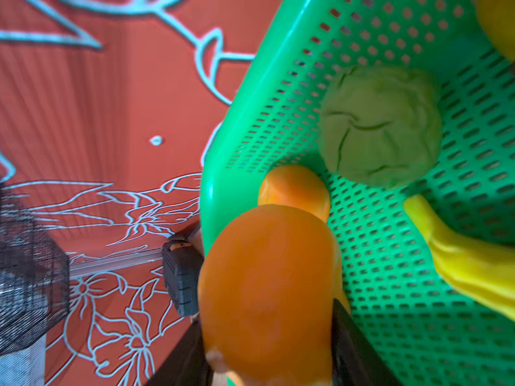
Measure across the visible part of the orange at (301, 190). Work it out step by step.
Real size ~ 6.6 cm
Opposite edges: (263, 181), (330, 198)
Size in the image = sqrt((330 - 263)**2 + (198 - 181)**2) = 69 px
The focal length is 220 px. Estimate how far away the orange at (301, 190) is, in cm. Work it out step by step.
Depth = focal length * real size / size in the image = 220 * 6.6 / 69 = 21.0 cm
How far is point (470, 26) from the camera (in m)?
0.12
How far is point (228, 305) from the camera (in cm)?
7.2
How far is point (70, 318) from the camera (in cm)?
62.2
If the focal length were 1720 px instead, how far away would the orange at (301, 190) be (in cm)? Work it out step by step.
Depth = focal length * real size / size in the image = 1720 * 6.6 / 69 = 164.5 cm
